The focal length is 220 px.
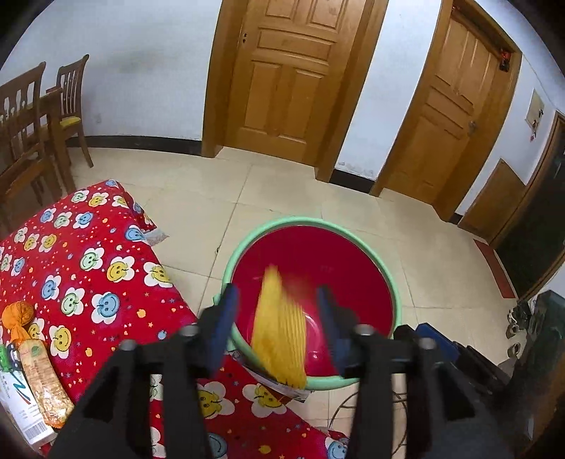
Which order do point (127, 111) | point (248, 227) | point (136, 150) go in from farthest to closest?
point (136, 150) → point (127, 111) → point (248, 227)

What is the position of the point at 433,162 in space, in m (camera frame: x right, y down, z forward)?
(1.386, -0.642, 1.532)

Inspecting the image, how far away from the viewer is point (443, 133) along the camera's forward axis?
4.346 ft

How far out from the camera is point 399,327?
15.6cm

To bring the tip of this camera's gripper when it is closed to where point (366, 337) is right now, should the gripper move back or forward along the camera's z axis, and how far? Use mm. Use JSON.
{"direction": "back", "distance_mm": 58}

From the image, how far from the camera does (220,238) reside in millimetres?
1002

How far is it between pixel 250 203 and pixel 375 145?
956mm

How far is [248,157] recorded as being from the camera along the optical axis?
1.618 m

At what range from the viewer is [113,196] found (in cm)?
26.8

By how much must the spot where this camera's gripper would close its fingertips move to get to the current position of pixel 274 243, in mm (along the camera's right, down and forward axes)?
(-8, -20, 209)

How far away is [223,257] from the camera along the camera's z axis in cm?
93.0

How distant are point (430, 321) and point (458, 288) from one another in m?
0.495

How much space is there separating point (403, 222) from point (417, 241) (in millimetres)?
192

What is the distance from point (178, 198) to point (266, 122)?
89.5 centimetres

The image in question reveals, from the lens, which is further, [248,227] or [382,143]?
[382,143]

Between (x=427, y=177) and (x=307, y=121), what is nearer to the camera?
(x=307, y=121)

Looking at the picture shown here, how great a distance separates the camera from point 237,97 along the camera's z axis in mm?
1385

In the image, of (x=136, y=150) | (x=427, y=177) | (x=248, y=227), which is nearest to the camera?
(x=248, y=227)

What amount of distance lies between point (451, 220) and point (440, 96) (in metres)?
1.201

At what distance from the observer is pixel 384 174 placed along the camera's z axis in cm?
147.8

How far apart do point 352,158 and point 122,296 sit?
5.114 ft

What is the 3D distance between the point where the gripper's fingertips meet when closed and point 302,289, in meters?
0.321

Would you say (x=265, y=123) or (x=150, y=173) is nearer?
(x=150, y=173)

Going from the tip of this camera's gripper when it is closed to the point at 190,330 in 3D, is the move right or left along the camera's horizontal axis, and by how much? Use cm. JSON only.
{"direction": "left", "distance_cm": 3.5}

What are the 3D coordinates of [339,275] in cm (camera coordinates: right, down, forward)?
(10.9, 7.7, 38.6)

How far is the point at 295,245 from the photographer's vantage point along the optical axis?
1.184 feet

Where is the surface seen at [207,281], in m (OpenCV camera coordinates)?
(-0.291, 0.192, 0.829)
